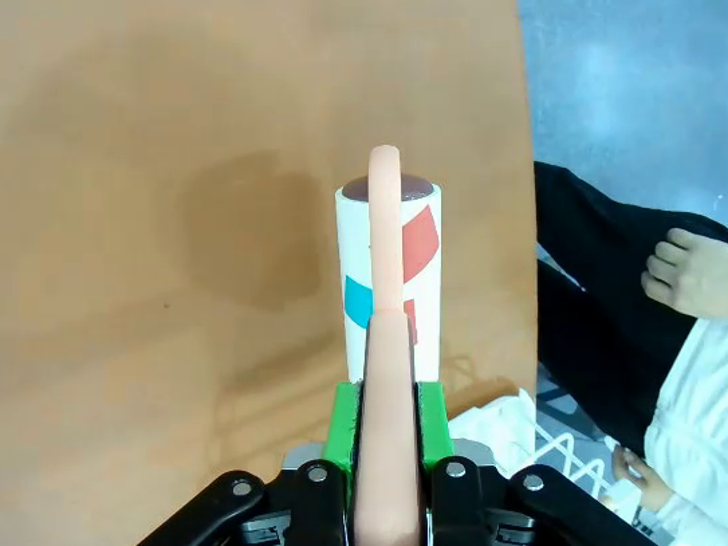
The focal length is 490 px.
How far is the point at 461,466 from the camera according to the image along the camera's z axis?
0.102 m

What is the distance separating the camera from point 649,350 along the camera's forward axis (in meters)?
0.609

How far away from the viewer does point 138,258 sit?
232mm

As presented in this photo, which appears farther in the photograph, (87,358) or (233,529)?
(87,358)

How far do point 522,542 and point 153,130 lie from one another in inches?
8.84

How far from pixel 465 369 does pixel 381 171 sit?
0.784 feet

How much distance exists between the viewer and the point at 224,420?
28.4 centimetres

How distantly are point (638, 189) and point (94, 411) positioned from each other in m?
1.859

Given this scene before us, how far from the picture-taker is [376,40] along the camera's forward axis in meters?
0.246

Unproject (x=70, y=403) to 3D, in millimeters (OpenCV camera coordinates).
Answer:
(-169, 73, 236)

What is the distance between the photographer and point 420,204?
17.2 cm

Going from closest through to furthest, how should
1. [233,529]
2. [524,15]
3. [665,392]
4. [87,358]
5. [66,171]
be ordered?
[233,529] < [66,171] < [87,358] < [665,392] < [524,15]

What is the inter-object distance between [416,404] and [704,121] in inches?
87.39

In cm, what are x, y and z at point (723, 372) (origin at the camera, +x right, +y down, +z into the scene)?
(43.6, 11.9, 46.8)

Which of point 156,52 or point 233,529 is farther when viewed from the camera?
point 156,52

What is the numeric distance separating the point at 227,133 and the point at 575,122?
141.0 cm

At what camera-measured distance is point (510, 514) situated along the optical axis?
9.2 cm

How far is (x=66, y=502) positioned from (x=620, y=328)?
0.716 metres

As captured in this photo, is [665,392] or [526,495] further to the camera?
[665,392]

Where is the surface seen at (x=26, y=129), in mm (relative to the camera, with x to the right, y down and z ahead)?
(-162, -69, 185)

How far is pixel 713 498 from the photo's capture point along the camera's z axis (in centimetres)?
48.5

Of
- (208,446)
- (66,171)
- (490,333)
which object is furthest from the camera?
(490,333)

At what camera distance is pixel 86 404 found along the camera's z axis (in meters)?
0.241
